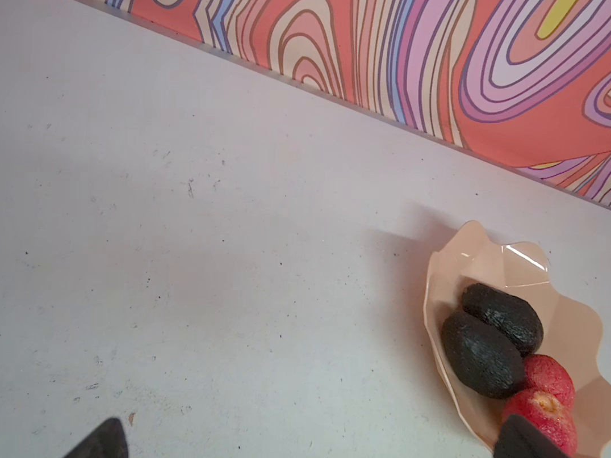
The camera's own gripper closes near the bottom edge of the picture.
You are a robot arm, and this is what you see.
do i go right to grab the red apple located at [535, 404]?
Yes
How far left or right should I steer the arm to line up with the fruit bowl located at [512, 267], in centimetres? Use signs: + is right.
25.0
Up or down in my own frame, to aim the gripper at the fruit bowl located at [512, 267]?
down
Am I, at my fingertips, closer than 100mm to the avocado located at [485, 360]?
No
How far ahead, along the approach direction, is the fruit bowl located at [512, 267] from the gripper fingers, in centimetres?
32.5
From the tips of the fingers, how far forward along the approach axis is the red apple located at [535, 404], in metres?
0.170
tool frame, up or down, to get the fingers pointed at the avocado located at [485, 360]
down
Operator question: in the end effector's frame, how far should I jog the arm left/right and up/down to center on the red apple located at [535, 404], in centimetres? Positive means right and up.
(20.2, -19.5)
